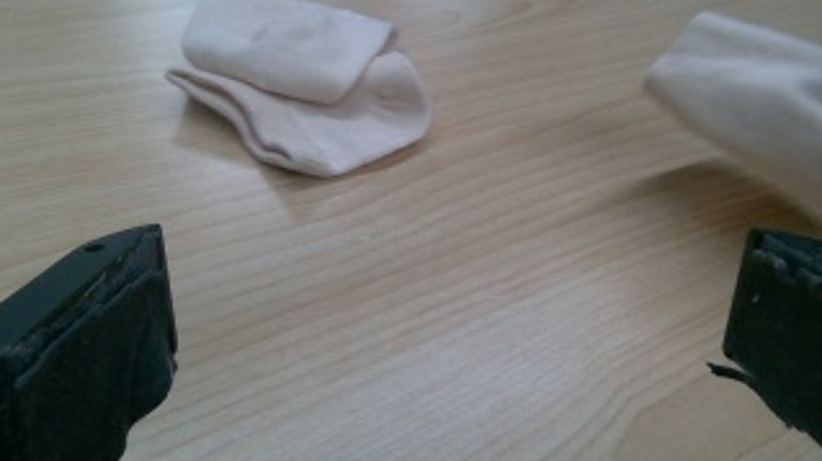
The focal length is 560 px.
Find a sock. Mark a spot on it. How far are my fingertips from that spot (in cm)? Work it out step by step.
Where the fingertips would meet: at (439, 274), depth: about 11.4 cm
Sock: at (758, 88), depth: about 17.5 cm
Forward = object depth - fingertip depth = 17.5 - 11.4 = 6.1 cm
Right of the fingertips: about 10.6 cm
Down from the fingertips: about -5.4 cm
Straight-line distance = sqrt(forward^2 + right^2 + down^2) = sqrt(6.1^2 + 10.6^2 + (-5.4)^2) = 13.4 cm
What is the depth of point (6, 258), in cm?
16.0
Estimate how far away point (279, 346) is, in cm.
15.2
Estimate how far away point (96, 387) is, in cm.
6.9
